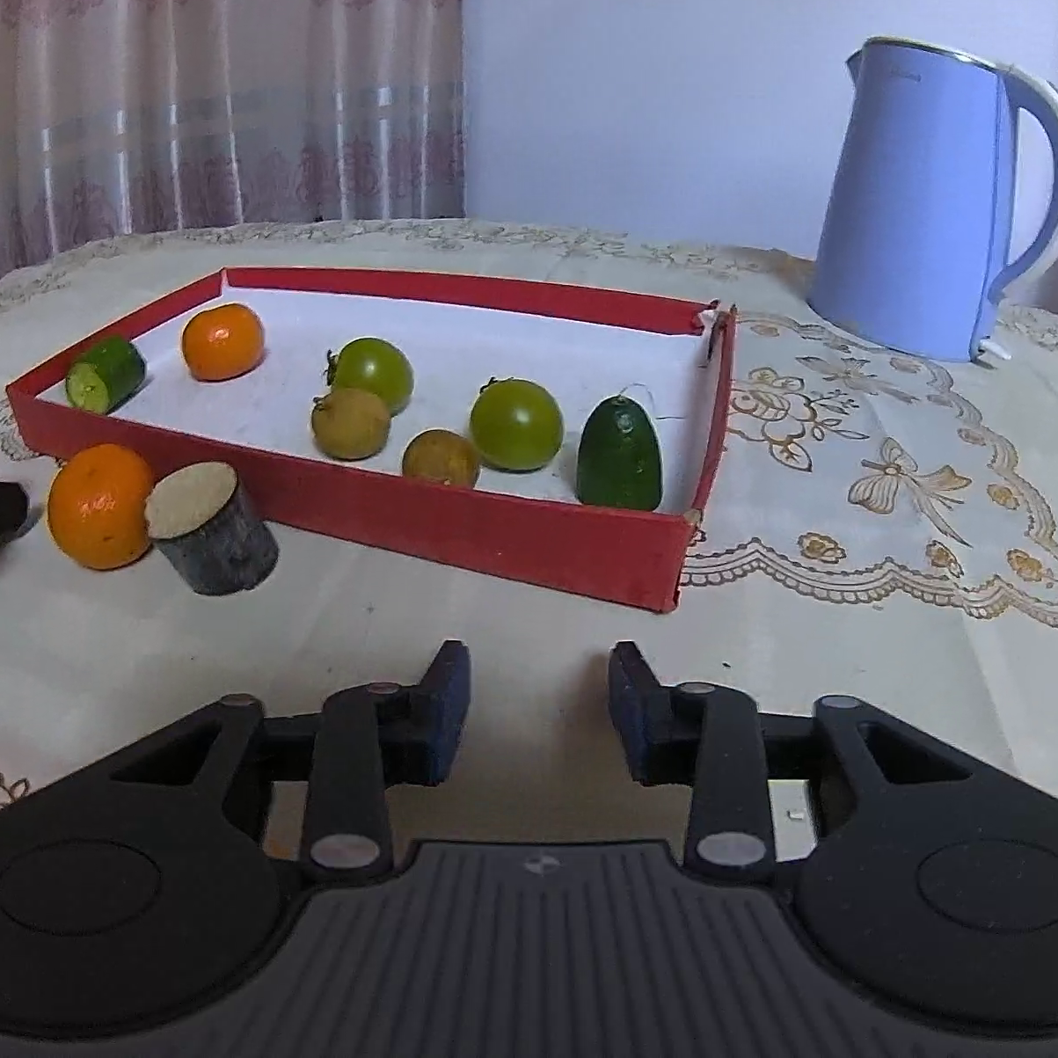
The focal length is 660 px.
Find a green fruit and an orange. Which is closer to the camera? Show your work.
Green fruit: pixel (518, 428), depth: about 23.6 cm
Orange: pixel (98, 496), depth: about 18.2 cm
Compare the depths: 18.2 < 23.6
Closer to the camera: orange
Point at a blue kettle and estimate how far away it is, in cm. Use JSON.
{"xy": [914, 269], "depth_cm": 38.8}
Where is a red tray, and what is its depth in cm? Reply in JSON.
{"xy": [616, 555], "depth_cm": 18.5}
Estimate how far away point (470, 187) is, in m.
1.318
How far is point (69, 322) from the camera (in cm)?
41.9
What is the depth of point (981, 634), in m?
0.185
